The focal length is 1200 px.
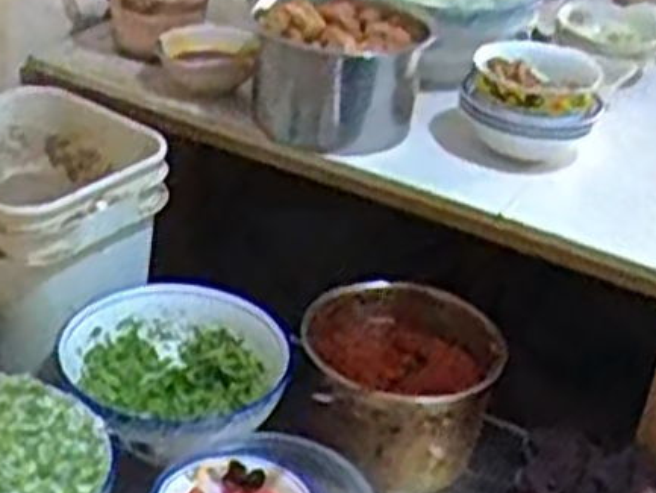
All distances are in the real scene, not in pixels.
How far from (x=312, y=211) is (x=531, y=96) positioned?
0.264 metres

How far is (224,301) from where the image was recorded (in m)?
1.111

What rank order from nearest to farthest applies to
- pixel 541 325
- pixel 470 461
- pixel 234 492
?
pixel 234 492 < pixel 470 461 < pixel 541 325

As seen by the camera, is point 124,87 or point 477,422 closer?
point 477,422

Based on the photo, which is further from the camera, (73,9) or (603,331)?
(73,9)

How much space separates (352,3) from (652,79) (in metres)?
0.341

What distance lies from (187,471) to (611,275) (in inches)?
15.66

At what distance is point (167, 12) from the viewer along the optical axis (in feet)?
3.898

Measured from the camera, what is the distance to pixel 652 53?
1.297m

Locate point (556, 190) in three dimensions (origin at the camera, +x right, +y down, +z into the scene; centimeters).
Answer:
(21.8, -5.3, 115.9)

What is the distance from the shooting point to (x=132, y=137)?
118.3 cm

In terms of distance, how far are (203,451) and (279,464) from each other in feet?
0.214

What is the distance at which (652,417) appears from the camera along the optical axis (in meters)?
1.177

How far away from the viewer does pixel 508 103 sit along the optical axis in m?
1.094

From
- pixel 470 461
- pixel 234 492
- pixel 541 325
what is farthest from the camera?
pixel 541 325

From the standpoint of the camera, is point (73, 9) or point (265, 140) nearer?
point (265, 140)

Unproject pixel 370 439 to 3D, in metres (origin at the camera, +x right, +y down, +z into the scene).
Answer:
(0.036, 0.163, 1.022)

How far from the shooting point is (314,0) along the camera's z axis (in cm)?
112.7

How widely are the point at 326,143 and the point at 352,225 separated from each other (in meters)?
0.127

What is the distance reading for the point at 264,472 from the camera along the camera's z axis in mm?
944

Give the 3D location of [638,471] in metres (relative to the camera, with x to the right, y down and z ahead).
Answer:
(0.271, 0.196, 1.066)

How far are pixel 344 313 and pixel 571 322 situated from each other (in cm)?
21.3

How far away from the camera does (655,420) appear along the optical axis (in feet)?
3.867
